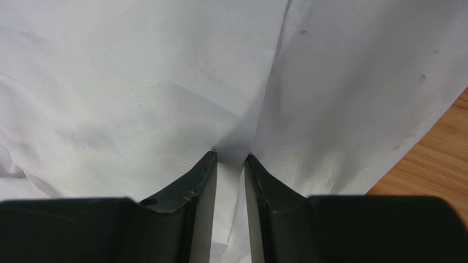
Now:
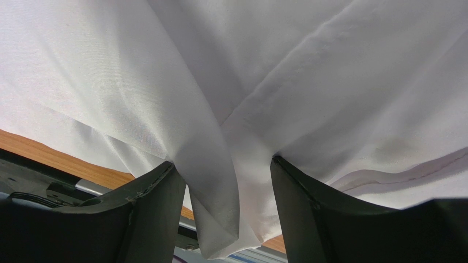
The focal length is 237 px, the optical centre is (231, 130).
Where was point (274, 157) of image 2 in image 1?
moved
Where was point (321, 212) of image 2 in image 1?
on the gripper
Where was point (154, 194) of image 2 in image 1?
on the gripper
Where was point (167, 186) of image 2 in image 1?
on the gripper
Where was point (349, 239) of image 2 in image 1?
on the gripper
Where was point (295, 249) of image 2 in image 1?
on the gripper
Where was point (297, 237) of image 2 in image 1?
on the gripper
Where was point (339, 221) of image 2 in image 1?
on the gripper
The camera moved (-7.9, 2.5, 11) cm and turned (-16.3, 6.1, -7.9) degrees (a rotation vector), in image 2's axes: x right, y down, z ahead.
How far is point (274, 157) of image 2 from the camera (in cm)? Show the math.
Match in image 1: it moved, so can't triangulate
Depth ≈ 13.5 cm
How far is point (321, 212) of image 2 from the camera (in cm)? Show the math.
Match in image 1: it moves with the camera, so can't triangulate
Depth ≈ 6.7 cm
